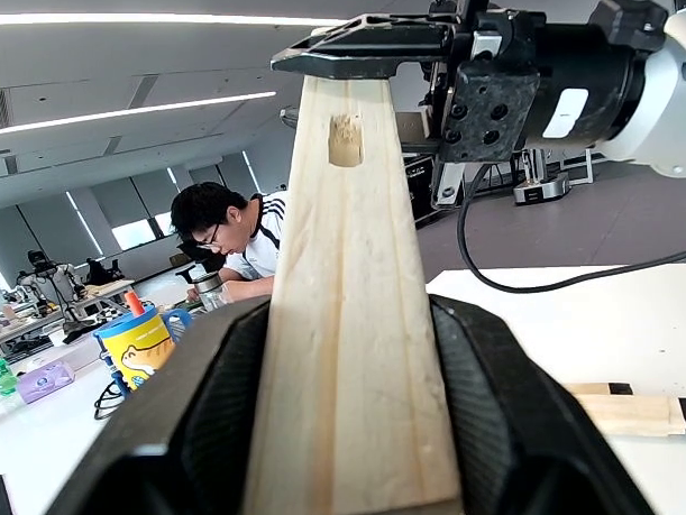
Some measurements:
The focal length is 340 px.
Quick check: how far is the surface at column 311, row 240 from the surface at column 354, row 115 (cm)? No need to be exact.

6

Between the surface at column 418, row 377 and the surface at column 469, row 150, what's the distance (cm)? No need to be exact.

14

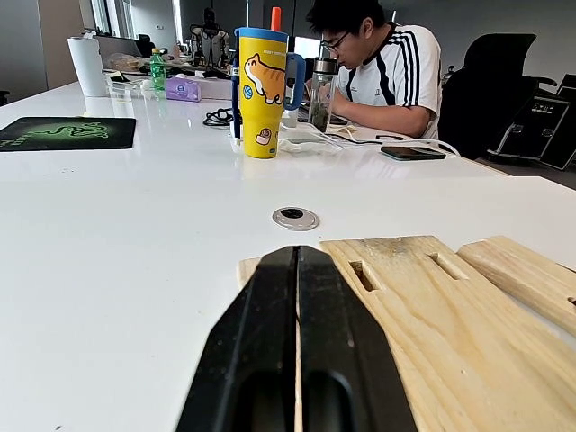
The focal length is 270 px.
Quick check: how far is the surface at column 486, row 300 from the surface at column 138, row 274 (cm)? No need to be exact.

27

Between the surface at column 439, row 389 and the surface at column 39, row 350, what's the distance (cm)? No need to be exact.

23

